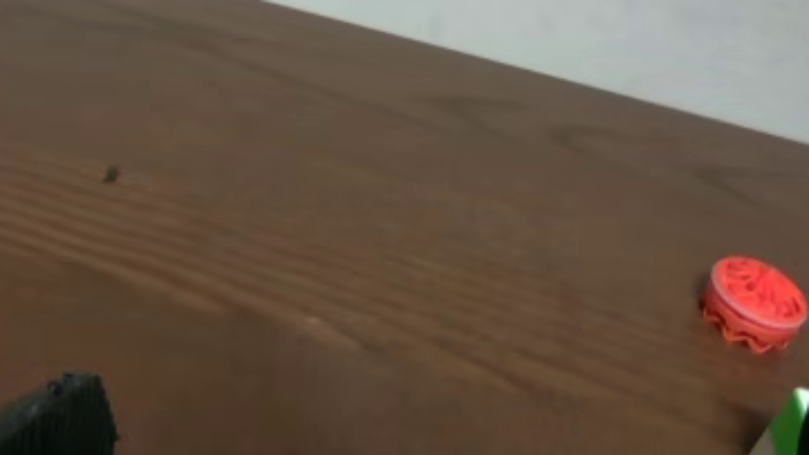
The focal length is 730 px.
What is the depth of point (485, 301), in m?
0.37
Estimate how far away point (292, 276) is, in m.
0.35
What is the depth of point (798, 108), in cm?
60.0
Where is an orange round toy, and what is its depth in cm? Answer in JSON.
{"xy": [756, 303], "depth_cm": 37.5}
